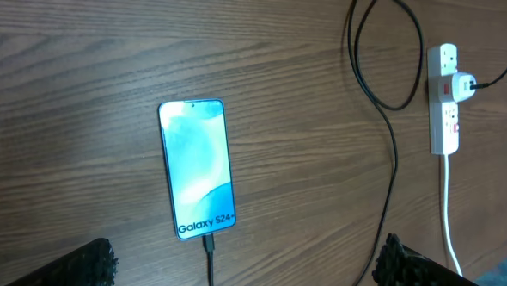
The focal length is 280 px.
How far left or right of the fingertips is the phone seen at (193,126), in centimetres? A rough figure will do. left 6 centimetres
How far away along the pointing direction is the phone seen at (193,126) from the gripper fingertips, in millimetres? ~229 millimetres
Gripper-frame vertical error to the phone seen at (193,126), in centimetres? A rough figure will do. down 4 centimetres
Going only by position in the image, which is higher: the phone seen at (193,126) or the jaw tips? the phone seen at (193,126)
